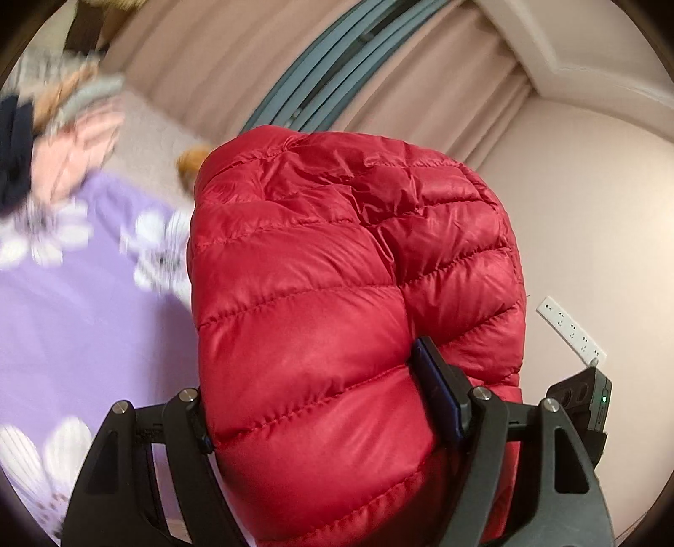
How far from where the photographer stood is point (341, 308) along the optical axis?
8.5cm

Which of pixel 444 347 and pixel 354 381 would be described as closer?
pixel 354 381

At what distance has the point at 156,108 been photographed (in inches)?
31.55

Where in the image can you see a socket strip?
(573, 329)

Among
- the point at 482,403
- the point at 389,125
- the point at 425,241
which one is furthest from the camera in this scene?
the point at 389,125

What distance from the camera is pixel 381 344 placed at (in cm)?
8.6

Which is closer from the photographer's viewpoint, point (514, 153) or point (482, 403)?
point (482, 403)

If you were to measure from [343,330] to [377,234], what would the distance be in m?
0.04

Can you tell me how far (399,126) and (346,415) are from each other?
4.660 feet

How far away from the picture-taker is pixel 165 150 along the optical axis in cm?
59.7

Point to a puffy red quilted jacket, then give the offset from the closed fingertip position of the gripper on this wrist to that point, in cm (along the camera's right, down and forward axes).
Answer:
[337, 316], offset (0.0, -2.1, -4.7)

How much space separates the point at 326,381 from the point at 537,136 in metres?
1.87

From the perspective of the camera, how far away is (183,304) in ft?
1.11

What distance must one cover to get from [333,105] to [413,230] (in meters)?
1.22

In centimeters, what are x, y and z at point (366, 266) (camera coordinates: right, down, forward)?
(1.1, -0.3, 9.6)

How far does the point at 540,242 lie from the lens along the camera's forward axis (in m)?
0.96

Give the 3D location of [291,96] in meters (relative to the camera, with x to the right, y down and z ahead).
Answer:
(-0.211, -0.827, 0.977)

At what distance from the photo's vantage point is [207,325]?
7.7cm

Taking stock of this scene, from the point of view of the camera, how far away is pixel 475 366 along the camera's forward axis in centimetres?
9.7
